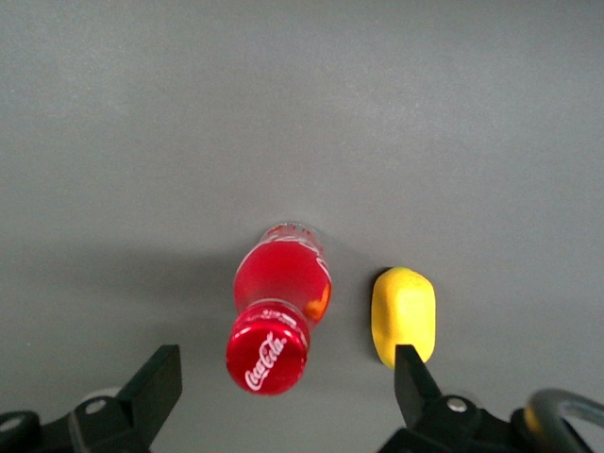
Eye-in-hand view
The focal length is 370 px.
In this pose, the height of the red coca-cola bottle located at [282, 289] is 18.6cm.
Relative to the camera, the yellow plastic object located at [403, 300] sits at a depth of 26.1cm.
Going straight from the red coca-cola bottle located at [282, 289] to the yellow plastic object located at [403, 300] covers 13.5cm.
